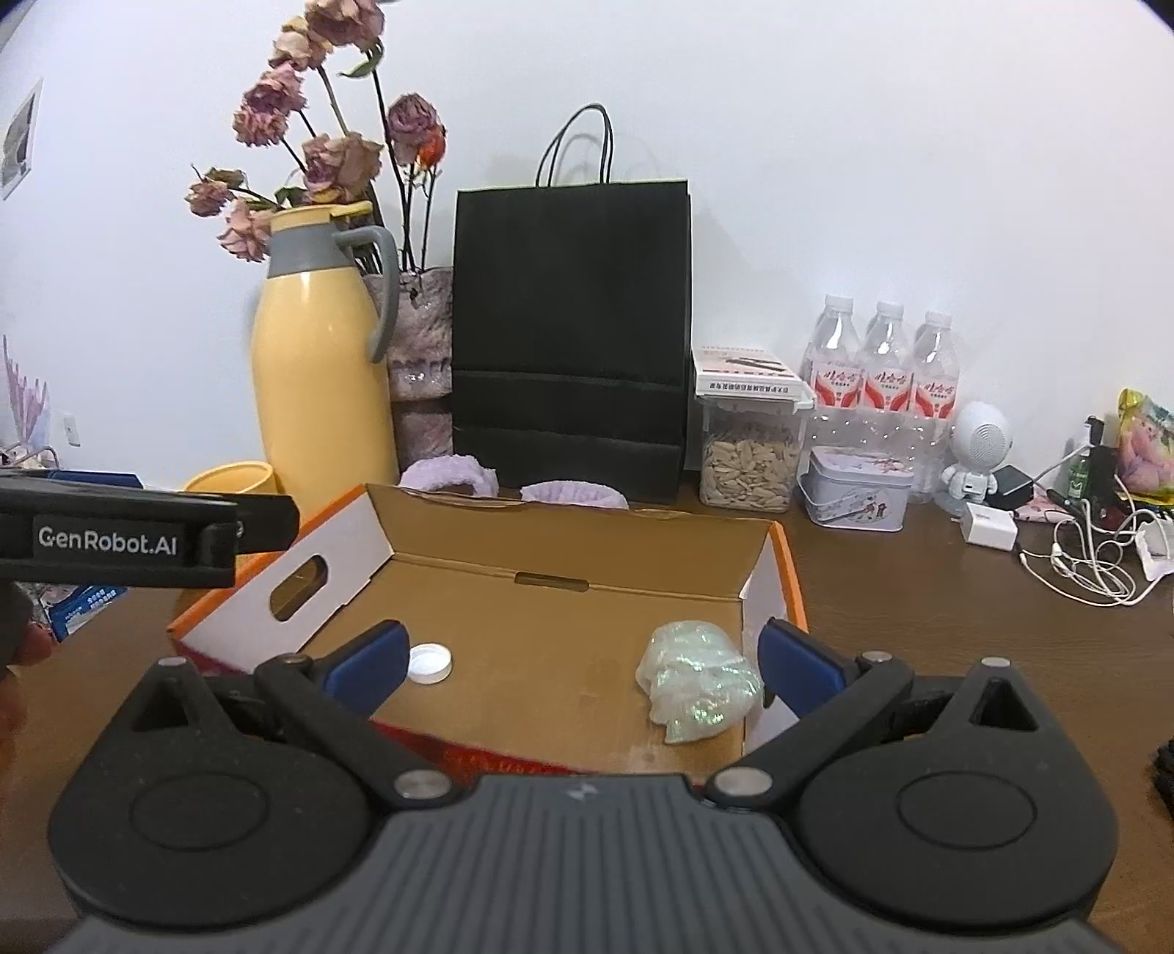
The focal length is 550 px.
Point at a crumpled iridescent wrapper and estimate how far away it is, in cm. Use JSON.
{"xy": [698, 683], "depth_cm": 25.5}
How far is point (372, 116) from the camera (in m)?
0.585
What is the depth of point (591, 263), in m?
0.510
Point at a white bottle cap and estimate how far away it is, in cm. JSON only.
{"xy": [430, 663], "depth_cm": 32.3}
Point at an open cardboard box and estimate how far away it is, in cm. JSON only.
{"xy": [573, 544], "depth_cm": 41.3}
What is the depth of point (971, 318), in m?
0.518
